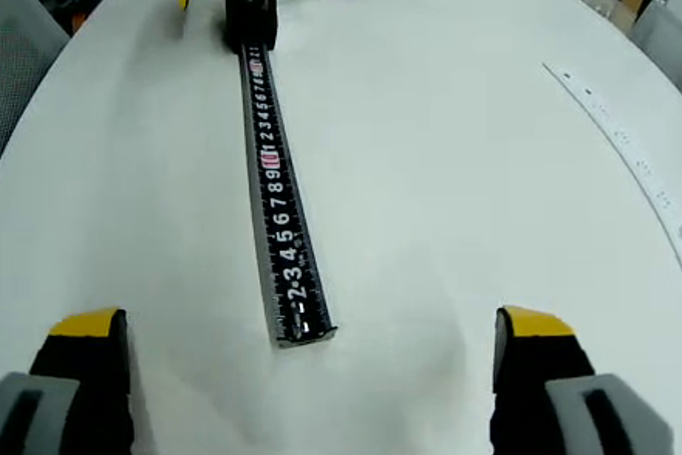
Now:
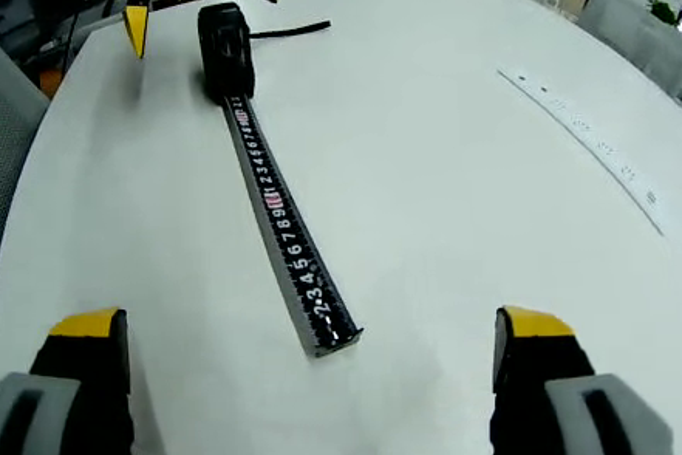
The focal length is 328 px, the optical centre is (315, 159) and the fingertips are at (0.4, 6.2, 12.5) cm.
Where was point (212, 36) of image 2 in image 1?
out of view
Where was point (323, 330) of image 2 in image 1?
[292, 319]
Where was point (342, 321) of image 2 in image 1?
[317, 312]
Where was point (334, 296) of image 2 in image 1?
[314, 281]
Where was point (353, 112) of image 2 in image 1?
[380, 79]
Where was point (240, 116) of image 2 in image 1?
[255, 67]
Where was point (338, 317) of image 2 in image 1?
[312, 307]
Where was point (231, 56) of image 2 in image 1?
[252, 2]
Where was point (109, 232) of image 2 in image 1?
[99, 173]
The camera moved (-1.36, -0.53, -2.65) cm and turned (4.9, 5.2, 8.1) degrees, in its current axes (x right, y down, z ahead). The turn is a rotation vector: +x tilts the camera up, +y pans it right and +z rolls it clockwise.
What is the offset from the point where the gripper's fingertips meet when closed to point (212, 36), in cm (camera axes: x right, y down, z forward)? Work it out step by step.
In image 1: out of view, so can't triangulate
Depth by eye ≈ 26.7 cm
Right of the camera ≈ -9.2 cm
Down from the camera ≈ -11.0 cm
Offset = (right, down, depth) - fingertips = (-9.2, -11.0, 26.7) - (0.4, 6.2, 12.5) = (-9.6, -17.2, 14.2) cm
Is that point where the fingertips would close? no
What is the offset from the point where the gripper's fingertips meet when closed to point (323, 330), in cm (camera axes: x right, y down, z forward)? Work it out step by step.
In image 1: (292, 319)
Lens distortion: significant, but it mostly cancels in the depth
Corrected for the turn = (292, 319) rotated by (-4.9, -5.2, -8.1) degrees = (286, 361)
Disparity in x = 286 - 323 = -37 px
Pixels from centre = 286 - 315 = -29 px
Depth = (focal length × move right - pixels from centre × move ahead) / disparity = (328 × (-1.36) - (-29) × (-2.65)) / (-37) = (-446.08 - 76.85) / (-37) = -522.93 / (-37) = 14.1 cm
Right of the camera ≈ 0.4 cm
Down from the camera ≈ 8.1 cm
Offset = (right, down, depth) - fingertips = (0.4, 8.1, 14.1) - (0.4, 6.2, 12.5) = (0.0, 1.9, 1.6) cm
Is that point where the fingertips would close? no
